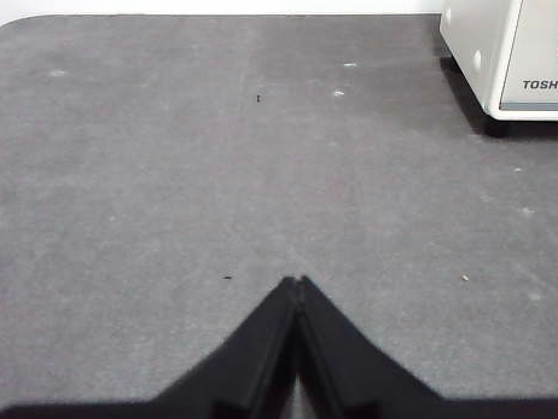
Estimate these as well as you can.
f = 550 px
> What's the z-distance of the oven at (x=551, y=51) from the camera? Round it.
38 centimetres
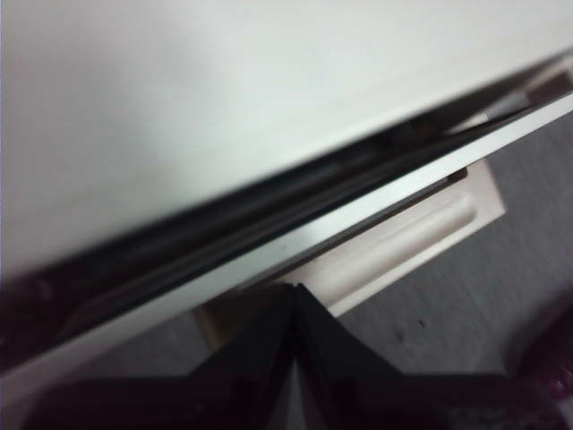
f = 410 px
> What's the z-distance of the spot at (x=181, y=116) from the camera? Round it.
12 centimetres
